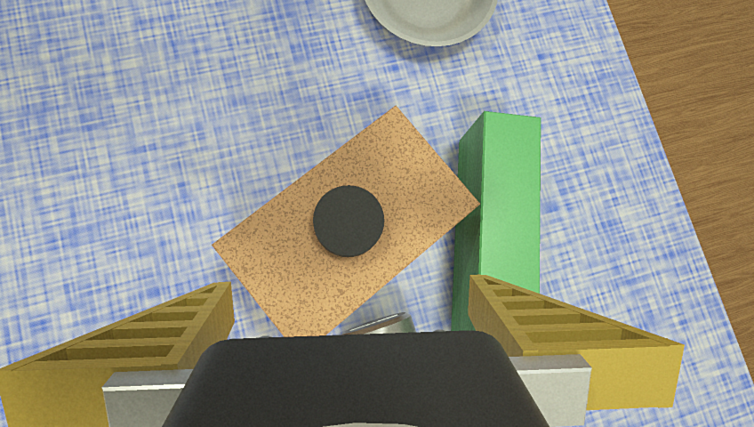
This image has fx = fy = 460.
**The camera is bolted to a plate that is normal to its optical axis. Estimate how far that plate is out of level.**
Roughly 12°

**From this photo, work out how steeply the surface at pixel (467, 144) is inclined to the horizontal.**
Roughly 90°

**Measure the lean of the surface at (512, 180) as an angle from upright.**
Roughly 90°

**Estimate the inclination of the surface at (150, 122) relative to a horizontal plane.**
Roughly 0°

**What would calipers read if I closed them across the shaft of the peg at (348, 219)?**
Roughly 3.0 centimeters

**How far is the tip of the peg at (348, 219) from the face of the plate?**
Roughly 0.8 centimeters

